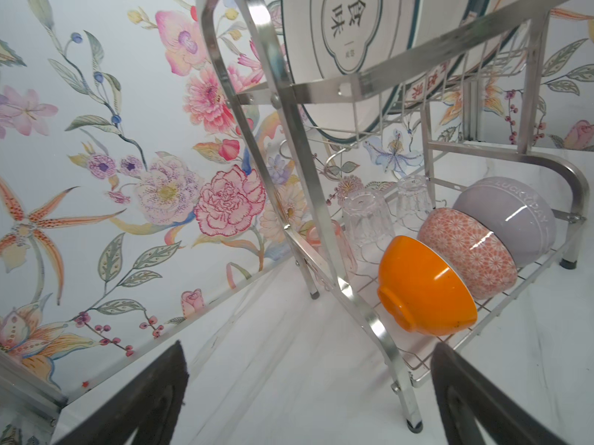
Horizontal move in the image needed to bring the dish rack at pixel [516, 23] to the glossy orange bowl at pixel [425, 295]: left.
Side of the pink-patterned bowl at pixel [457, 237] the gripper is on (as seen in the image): left
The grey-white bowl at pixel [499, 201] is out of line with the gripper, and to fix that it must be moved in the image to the left.
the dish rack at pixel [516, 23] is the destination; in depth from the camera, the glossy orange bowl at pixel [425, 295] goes closer
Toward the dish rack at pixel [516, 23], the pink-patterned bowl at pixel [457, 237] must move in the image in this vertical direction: up.
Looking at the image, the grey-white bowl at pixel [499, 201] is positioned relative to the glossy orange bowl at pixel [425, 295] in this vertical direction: up.
